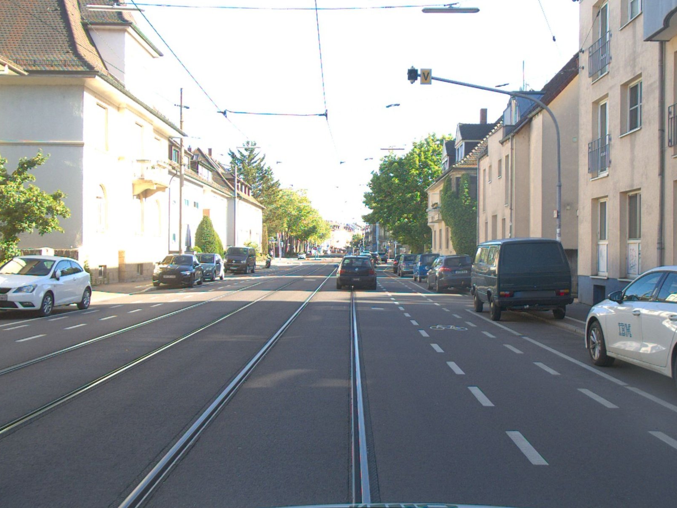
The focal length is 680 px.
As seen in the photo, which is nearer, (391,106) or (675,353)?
(675,353)

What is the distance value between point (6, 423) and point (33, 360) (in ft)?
12.4

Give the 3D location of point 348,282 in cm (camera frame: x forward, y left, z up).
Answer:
(2824, -42, -112)

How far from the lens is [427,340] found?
12412 millimetres

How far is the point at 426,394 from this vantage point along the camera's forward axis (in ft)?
25.0

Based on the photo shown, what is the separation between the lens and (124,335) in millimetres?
12928

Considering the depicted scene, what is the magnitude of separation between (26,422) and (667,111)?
47.0 feet

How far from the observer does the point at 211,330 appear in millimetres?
13688

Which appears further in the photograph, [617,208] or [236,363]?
[617,208]

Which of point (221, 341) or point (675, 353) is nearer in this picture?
point (675, 353)

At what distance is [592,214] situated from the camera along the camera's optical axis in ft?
65.4

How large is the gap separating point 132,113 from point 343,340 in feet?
84.0

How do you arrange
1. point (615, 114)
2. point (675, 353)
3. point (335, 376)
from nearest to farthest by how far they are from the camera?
point (675, 353), point (335, 376), point (615, 114)

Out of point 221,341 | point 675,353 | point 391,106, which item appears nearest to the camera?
point 675,353

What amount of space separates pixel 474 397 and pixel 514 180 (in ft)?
76.8

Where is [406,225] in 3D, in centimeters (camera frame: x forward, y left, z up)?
(6338, -636, 253)

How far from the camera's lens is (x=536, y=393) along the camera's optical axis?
7.69 m

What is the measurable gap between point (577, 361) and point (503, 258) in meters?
5.82

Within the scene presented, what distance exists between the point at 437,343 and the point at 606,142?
988 cm

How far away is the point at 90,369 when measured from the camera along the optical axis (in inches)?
356

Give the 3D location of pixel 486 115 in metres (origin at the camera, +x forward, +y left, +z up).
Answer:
(57.07, -12.46, 11.09)

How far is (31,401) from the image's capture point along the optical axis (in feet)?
23.9

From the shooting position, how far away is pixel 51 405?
702 cm
